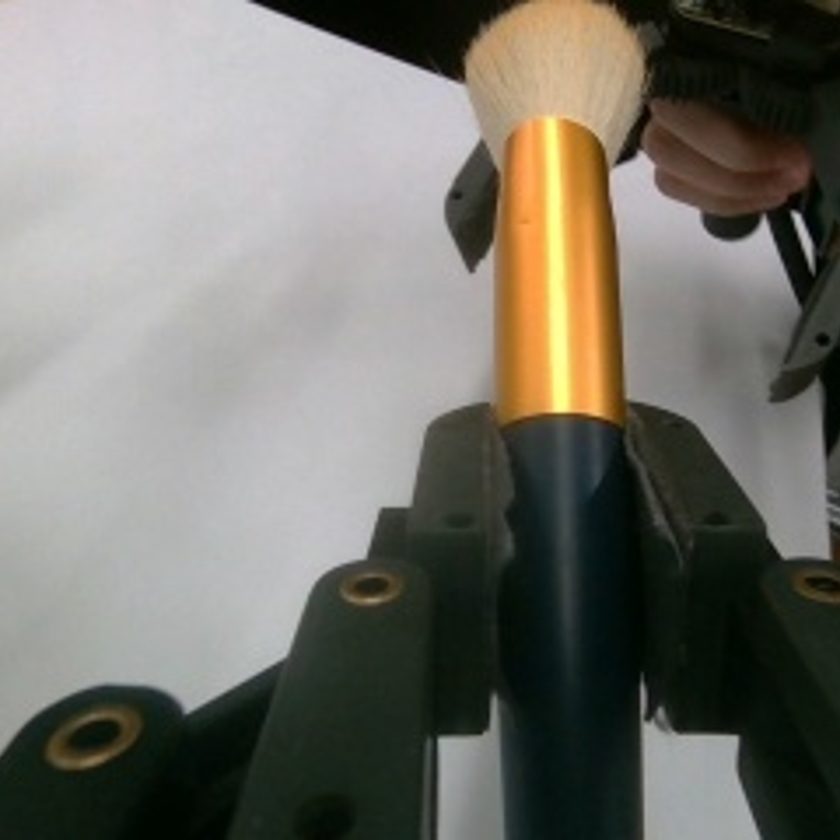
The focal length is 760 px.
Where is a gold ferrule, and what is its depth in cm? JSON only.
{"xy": [558, 316], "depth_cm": 8.8}
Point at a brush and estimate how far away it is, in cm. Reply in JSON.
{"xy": [551, 61], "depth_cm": 9.9}
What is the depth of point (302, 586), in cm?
21.0
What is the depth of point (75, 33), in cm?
42.5
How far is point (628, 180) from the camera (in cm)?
48.4
